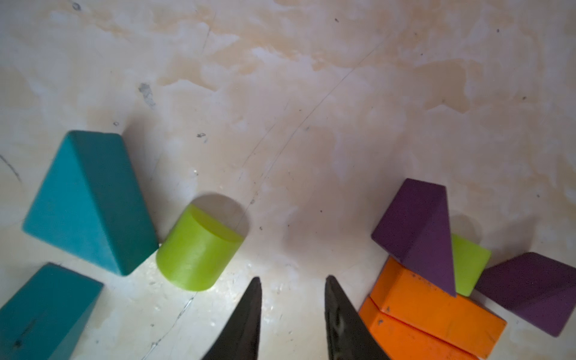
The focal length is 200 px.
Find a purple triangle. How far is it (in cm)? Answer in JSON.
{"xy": [417, 233], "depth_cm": 10.3}
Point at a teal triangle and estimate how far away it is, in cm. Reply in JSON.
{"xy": [86, 199], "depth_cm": 7.8}
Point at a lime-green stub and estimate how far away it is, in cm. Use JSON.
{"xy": [468, 265], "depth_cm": 12.3}
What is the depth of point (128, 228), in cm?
9.0
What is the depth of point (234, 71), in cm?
10.8
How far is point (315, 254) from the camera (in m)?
0.125
